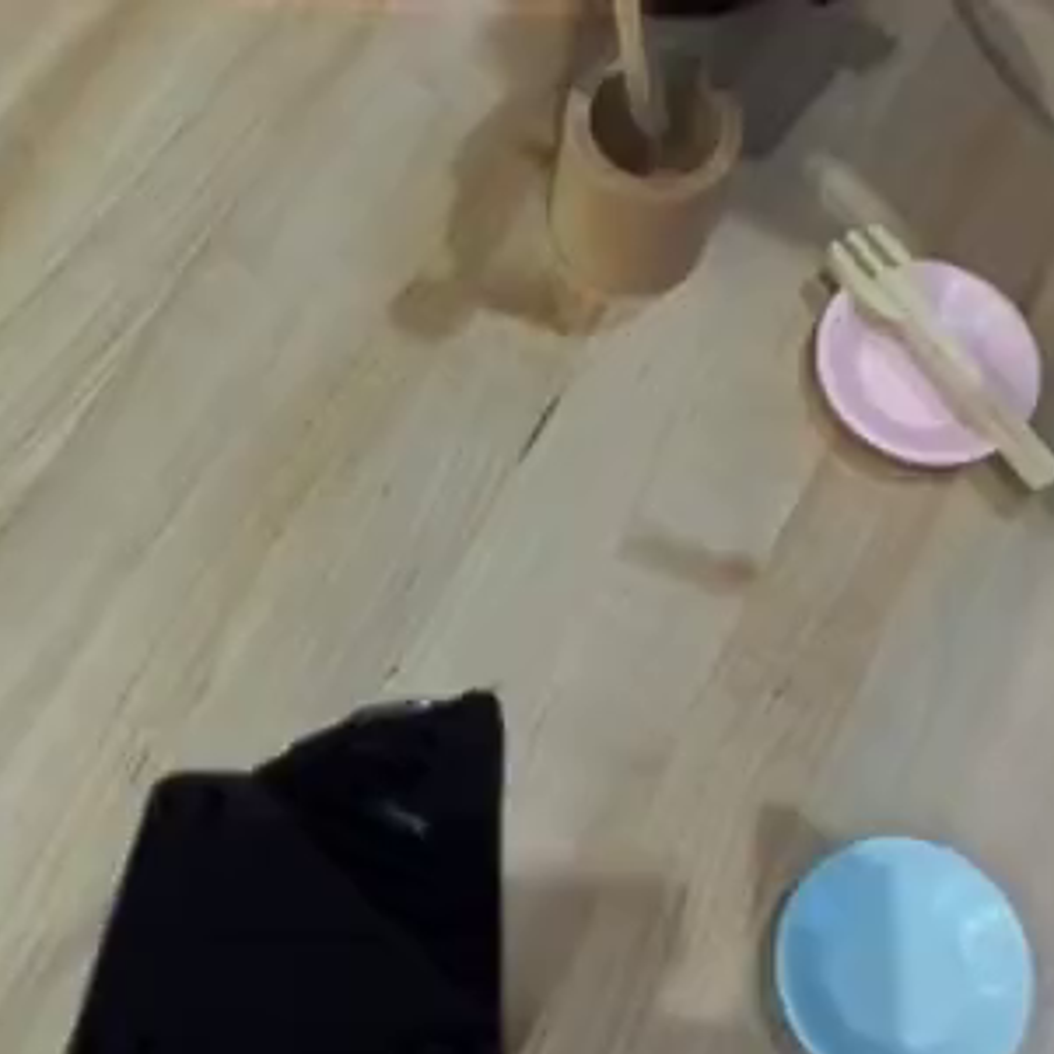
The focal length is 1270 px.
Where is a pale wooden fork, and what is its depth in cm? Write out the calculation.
Location: (873, 260)
Edge pixels: (848, 236), (1052, 481)
Size in the image = √((1052 - 848)² + (481 - 236)²) = 319 px
Real size ≈ 11.3 cm
Distance = focal length × real size / size in the image = 1270 × 11.3 / 319 = 45.0 cm
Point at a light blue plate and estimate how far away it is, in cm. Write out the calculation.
Location: (905, 950)
Edge pixels: (775, 957), (1031, 957)
Size in the image = 1031 - 775 = 256 px
Real size ≈ 7.9 cm
Distance = focal length × real size / size in the image = 1270 × 7.9 / 256 = 39.2 cm
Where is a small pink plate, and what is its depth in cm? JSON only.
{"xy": [887, 404], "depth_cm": 44.8}
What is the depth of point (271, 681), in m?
0.412
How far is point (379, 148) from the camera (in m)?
0.472
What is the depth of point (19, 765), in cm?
40.0
